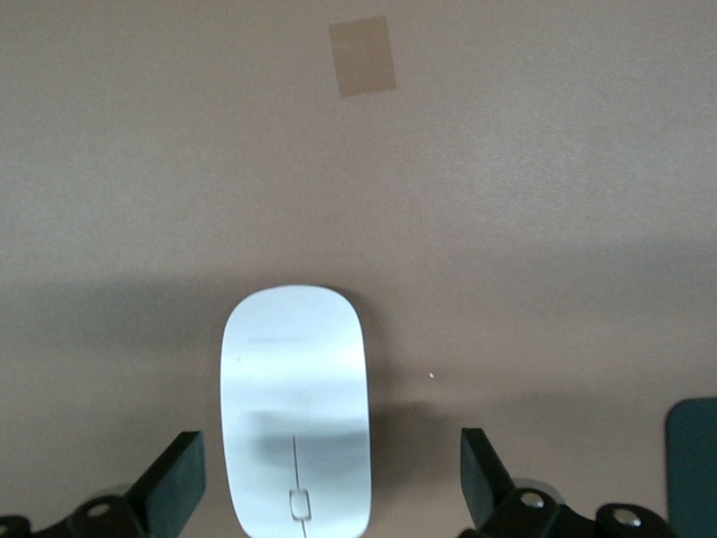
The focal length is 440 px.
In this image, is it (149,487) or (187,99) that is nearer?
(149,487)

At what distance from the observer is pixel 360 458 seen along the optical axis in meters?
0.17

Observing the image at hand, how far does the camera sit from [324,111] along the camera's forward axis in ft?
0.58

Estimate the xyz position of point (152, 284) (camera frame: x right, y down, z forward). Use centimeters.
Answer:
(-8.9, 0.4, 18.4)

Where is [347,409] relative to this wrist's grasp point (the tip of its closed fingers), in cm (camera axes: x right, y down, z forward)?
(0.5, -0.8, 0.8)

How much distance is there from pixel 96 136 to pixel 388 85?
122mm

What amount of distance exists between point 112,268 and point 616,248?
0.21 metres

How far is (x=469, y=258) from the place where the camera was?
0.18 metres

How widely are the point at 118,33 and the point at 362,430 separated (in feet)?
0.62

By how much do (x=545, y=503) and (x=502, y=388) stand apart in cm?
8.6

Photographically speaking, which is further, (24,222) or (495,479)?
(24,222)

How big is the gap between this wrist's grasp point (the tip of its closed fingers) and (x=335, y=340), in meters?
0.04

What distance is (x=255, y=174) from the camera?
179 mm

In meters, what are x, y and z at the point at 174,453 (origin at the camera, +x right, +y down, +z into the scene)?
(-0.058, 0.055, 0.132)

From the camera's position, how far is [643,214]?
6.99 inches

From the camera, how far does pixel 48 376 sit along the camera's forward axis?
7.42 inches

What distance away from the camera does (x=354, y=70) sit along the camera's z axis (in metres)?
0.17

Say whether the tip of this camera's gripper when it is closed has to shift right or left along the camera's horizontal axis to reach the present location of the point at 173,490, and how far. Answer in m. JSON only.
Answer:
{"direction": "left", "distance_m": 0.044}

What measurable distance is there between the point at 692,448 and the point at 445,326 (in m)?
0.12

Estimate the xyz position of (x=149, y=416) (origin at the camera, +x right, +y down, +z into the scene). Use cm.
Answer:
(-9.3, 6.3, 18.9)

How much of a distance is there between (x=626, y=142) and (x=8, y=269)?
0.27 m

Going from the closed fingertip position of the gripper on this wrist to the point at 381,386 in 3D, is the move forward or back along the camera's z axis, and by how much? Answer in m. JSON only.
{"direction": "forward", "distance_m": 0.022}

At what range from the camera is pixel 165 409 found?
7.44 inches

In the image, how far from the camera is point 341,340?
6.72 inches

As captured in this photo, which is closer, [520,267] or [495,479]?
[495,479]
